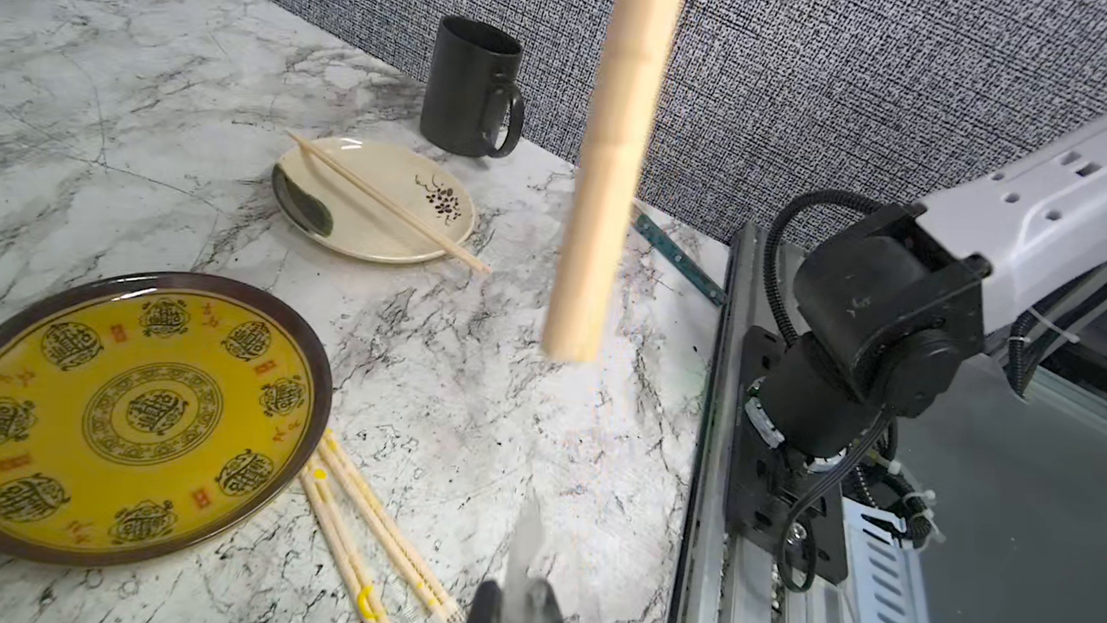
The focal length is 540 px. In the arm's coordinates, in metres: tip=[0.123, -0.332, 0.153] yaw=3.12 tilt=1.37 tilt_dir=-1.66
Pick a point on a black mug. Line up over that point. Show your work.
Black mug: pixel (468, 87)
Spot straight below the gripper: below the image
Gap right in the image ≈ -0.009 m
Gap up in the image ≈ 0.444 m
Image right, in the arm's axes = (cos(yaw), sin(yaw)) = (cos(3.12), sin(3.12)) = (-1.000, 0.022)
Image up, in the arm's axes = (-sin(yaw), cos(yaw)) = (-0.022, -1.000)
Move = gap right × image right + gap up × image up = -0.009 × (-1.000, 0.022) + 0.444 × (-0.022, -1.000) = (-0.001, -0.444) m
Target = tip + move = (0.123, -0.332) + (-0.001, -0.444) = (0.122, -0.776) m
Distance to move = √((-0.001)² + (-0.444)²) = 0.444 m
Lined up to begin with (within 0.02 m)? 0.444 ≥ 0.02, so no
